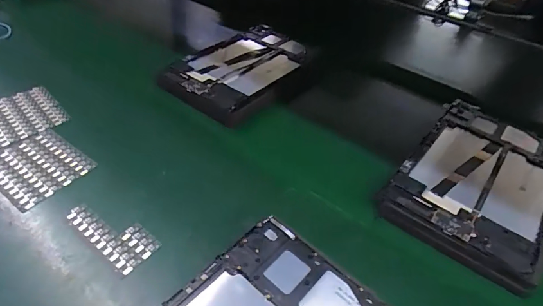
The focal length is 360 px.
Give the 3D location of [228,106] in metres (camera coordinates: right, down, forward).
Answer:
(-0.055, -0.059, 0.462)

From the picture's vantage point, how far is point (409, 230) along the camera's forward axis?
0.36 m

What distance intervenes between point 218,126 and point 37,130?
218 millimetres

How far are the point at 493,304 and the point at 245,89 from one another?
14.48 inches

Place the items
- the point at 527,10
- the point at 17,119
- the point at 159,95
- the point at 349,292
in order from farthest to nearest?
the point at 527,10 → the point at 159,95 → the point at 17,119 → the point at 349,292

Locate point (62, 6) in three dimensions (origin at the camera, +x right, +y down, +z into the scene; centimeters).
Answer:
(-43.2, -30.2, 75.5)

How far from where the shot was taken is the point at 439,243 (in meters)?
0.35

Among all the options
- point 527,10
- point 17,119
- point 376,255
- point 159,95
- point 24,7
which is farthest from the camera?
point 527,10

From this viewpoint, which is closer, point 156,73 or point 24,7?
point 156,73

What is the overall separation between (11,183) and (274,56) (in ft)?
1.27

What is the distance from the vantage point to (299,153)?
0.47 m

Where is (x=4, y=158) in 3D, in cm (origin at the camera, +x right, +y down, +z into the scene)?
(-29.8, 0.6, 40.8)

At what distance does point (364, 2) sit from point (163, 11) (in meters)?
0.56

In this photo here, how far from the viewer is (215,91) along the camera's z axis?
1.602 ft

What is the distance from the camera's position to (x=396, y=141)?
0.63 m

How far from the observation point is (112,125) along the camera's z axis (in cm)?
65.1

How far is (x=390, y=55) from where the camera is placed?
904 millimetres

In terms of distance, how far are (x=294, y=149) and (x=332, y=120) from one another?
0.19 metres

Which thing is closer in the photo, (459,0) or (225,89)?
(225,89)

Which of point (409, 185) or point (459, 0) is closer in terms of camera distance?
point (409, 185)

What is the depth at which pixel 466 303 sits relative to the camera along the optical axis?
0.32 meters

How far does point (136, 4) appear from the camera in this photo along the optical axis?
33.50 inches

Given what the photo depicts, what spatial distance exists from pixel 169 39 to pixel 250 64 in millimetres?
260
